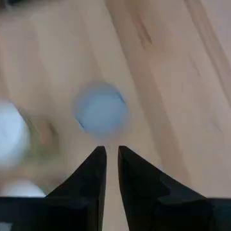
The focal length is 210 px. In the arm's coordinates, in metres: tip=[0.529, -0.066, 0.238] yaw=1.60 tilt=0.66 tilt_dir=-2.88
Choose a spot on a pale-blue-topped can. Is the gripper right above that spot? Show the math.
Pale-blue-topped can: at (101, 117)
Where the gripper would land: (124, 170)
Offset right in the picture ≈ -0.022 m
Offset up in the picture ≈ 0.061 m
Picture right, in the arm's axes = (cos(yaw), sin(yaw)) = (cos(1.60), sin(1.60)) = (-0.029, 1.000)
Picture up, in the arm's axes = (-sin(yaw), cos(yaw)) = (-1.000, -0.029)
Move = offset right · picture right + offset up · picture up = -0.022 · (-0.029, 1.000) + 0.061 · (-1.000, -0.029) = (-0.060, -0.024) m
Goal = tip + move = (0.529, -0.066) + (-0.060, -0.024) = (0.469, -0.090) m
Length of the move = √((-0.060)² + (-0.024)²) = 0.065 m
Lined up (within 0.02 m)? 0.065 ≥ 0.02, so no
